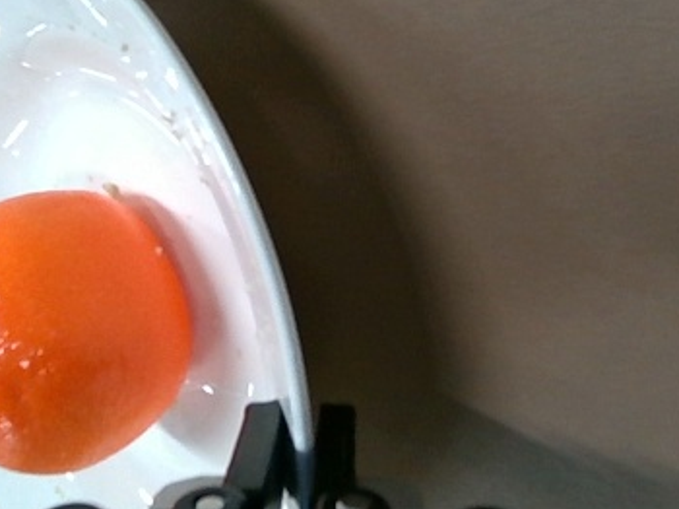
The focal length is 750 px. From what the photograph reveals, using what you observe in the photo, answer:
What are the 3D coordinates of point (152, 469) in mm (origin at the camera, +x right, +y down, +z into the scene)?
(-60, 68, 250)

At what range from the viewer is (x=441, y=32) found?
0.456ft

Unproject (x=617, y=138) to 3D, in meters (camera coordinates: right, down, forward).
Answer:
(0.047, -0.019, 0.123)

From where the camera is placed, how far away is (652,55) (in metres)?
0.115

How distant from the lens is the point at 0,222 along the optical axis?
199 millimetres

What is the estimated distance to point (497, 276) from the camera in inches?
5.85

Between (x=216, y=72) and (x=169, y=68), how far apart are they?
0.052m

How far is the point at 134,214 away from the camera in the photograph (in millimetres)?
213

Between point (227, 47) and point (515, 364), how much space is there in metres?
0.099

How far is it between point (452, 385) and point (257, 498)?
0.054m

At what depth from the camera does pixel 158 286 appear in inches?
8.11

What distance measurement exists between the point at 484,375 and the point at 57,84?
0.148m

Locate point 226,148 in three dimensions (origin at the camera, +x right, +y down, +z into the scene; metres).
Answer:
(-0.020, -0.019, 0.134)

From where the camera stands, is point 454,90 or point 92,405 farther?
point 92,405

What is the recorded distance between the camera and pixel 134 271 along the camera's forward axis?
7.99 inches

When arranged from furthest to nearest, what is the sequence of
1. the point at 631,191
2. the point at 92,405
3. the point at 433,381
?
the point at 92,405 → the point at 433,381 → the point at 631,191

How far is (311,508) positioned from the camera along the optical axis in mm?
140

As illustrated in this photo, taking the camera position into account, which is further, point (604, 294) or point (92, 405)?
point (92, 405)

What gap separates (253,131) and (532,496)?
104 mm

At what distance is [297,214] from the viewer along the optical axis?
0.596 feet

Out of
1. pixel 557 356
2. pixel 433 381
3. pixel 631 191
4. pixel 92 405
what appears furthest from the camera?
pixel 92 405

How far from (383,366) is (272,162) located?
5.5 centimetres

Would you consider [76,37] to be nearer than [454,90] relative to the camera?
No
